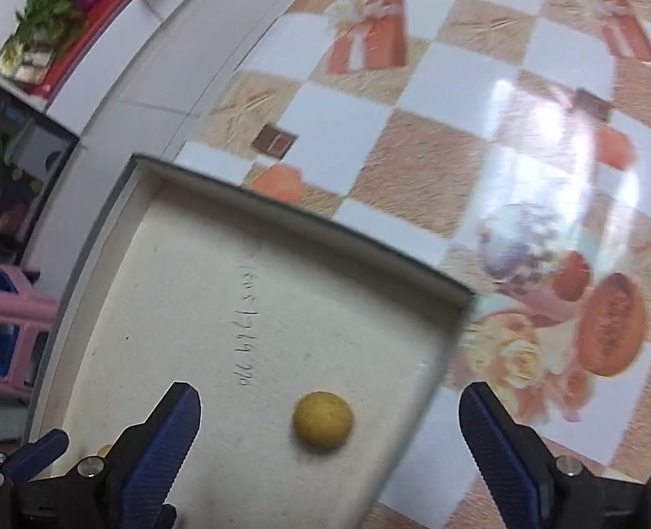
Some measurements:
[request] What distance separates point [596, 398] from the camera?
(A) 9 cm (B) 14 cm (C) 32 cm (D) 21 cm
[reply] B
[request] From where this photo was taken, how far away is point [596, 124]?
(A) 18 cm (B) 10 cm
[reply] A
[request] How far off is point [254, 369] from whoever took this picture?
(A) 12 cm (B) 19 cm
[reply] B
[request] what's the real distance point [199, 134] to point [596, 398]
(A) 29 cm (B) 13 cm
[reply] A
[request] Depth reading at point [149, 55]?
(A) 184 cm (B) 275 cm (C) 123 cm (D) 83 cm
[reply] C
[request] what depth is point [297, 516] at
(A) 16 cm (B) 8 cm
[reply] A
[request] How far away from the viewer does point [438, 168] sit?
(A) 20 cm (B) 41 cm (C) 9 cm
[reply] A
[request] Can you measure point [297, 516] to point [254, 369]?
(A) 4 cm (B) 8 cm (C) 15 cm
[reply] B
